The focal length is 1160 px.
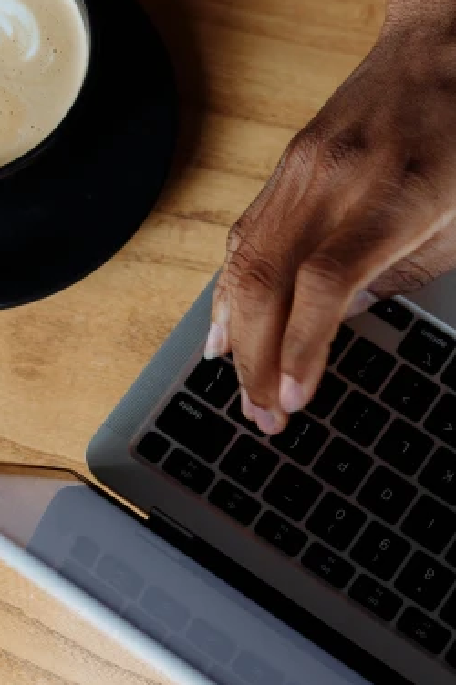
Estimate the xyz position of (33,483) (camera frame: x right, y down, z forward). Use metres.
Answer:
(-0.09, 0.07, 0.55)

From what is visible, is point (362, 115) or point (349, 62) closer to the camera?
point (362, 115)

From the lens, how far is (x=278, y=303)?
0.46 meters

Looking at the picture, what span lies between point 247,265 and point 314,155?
2.2 inches

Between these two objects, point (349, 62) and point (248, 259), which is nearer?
point (248, 259)

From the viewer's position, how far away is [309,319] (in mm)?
439

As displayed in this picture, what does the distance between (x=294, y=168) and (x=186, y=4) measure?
0.50 ft

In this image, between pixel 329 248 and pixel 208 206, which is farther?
pixel 208 206

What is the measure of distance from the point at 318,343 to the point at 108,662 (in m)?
0.20

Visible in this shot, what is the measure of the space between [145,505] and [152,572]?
3 centimetres

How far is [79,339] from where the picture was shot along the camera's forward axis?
1.86ft

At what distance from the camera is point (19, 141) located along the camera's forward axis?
0.51m

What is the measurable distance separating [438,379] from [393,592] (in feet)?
0.32

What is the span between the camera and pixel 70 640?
1.80 feet

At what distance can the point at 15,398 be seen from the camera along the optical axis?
0.56 m

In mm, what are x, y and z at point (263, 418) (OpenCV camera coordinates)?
(15, 33, 504)

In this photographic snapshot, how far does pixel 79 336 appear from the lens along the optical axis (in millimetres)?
567

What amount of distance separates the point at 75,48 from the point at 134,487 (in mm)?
202

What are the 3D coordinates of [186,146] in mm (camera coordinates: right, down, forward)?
(-21, -99, 581)

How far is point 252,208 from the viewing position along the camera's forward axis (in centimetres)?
50

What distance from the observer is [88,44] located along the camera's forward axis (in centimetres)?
52
